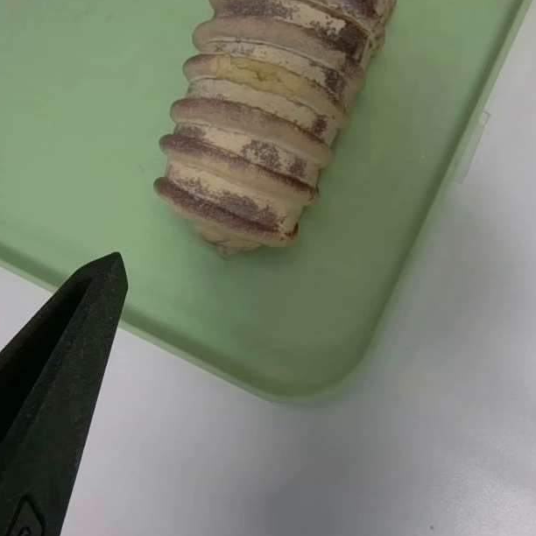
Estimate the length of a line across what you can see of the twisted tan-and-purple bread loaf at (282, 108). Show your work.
Physical span ~ 6.1 cm
Edge pixels: (187, 77), (341, 128)
Span in the image = sqrt((341 - 187)**2 + (128 - 77)**2) = 162 px
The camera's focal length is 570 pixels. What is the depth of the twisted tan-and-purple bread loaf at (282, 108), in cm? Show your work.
Depth = focal length * physical span / span in the image = 570 * 6.1 / 162 = 21.5 cm
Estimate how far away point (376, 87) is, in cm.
23.5
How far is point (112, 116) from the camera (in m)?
0.257
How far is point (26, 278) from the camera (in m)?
0.255
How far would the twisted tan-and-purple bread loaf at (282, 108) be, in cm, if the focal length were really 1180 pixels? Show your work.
Depth = focal length * physical span / span in the image = 1180 * 6.1 / 162 = 44.4 cm
